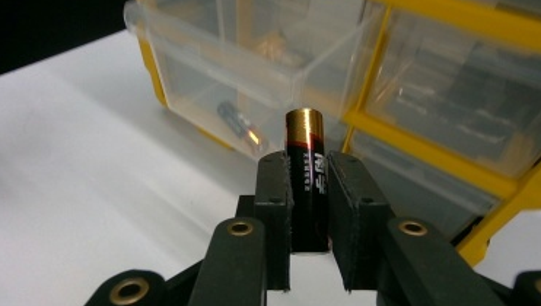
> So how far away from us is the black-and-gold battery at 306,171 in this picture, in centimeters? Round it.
It's about 10 centimeters away.
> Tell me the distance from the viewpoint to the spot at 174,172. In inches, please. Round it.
About 14 inches.
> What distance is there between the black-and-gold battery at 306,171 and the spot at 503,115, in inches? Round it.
Close to 6 inches.
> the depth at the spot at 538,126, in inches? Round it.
It's roughly 7 inches from the lens.
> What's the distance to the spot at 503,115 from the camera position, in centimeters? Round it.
Looks like 19 centimeters.
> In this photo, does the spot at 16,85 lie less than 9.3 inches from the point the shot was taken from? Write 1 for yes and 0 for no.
0
